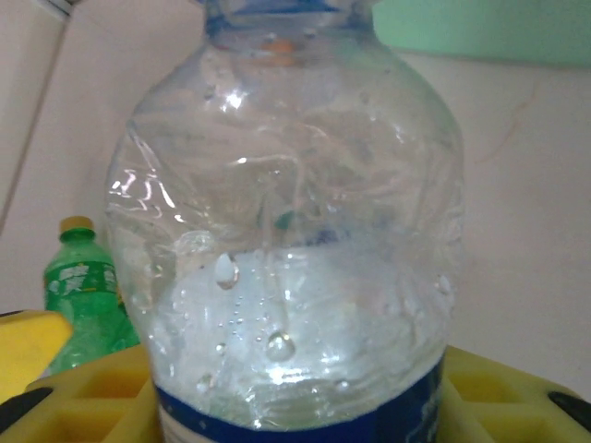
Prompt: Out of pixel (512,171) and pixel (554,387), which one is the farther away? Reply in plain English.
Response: Comparing pixel (554,387) and pixel (512,171), the more distant object is pixel (512,171).

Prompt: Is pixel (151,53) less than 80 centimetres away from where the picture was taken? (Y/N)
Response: Y.

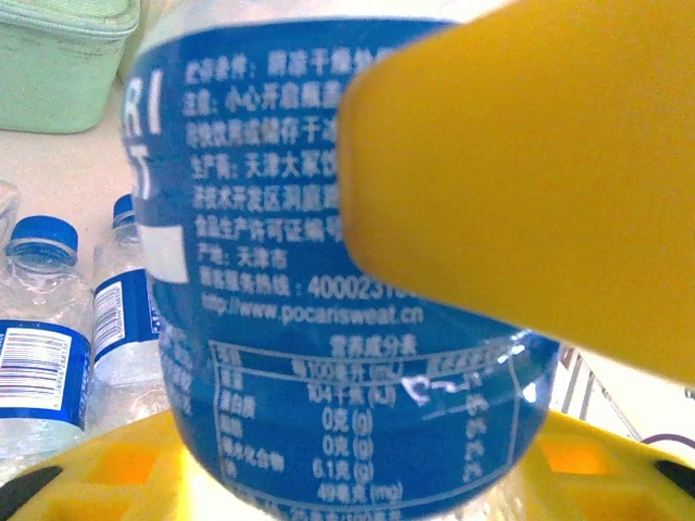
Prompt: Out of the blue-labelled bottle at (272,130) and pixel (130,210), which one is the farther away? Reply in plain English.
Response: Comparing pixel (130,210) and the blue-labelled bottle at (272,130), the more distant object is pixel (130,210).

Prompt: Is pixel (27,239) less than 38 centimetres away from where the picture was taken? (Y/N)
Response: Y.

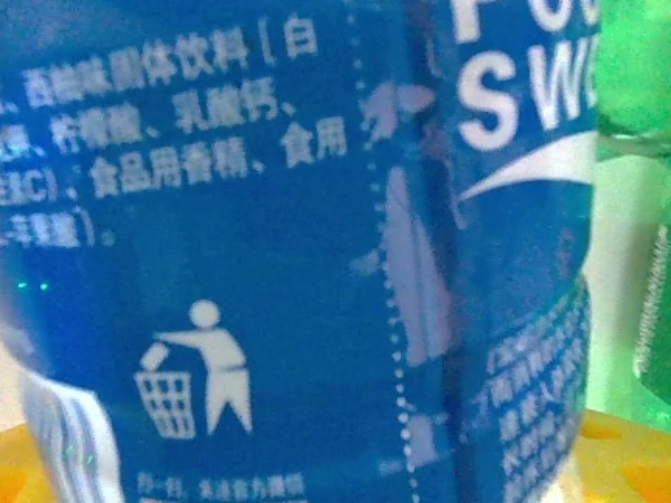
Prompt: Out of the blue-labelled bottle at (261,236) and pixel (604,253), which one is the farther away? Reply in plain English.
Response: Comparing pixel (604,253) and the blue-labelled bottle at (261,236), the more distant object is pixel (604,253).

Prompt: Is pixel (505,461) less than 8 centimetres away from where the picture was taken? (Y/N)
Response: Y.

